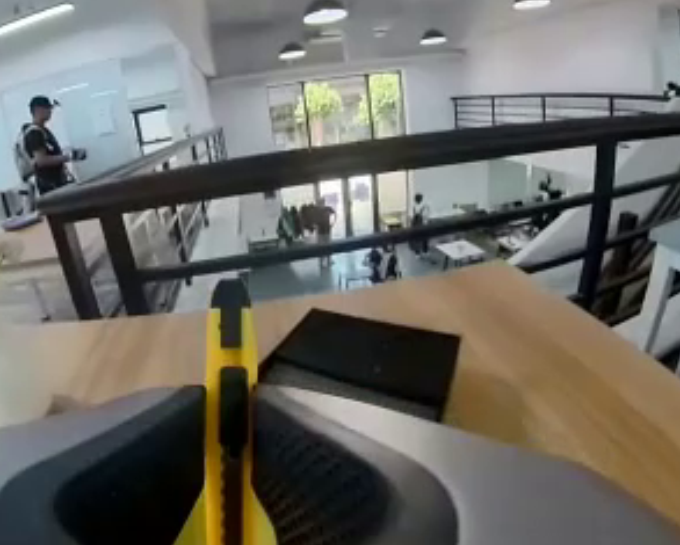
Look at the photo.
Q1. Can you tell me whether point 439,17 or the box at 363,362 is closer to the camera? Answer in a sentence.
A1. The box at 363,362 is closer.

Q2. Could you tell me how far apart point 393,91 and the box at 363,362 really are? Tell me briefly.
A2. Around 7.67 m.

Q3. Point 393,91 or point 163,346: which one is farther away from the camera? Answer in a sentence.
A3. Point 393,91, it's more distant.

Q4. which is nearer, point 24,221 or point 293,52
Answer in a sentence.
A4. It looks like point 24,221 is nearer.

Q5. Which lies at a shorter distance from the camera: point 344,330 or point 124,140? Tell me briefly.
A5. Point 344,330, it seems.

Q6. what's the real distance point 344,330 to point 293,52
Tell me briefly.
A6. About 6.47 m, straight-line.

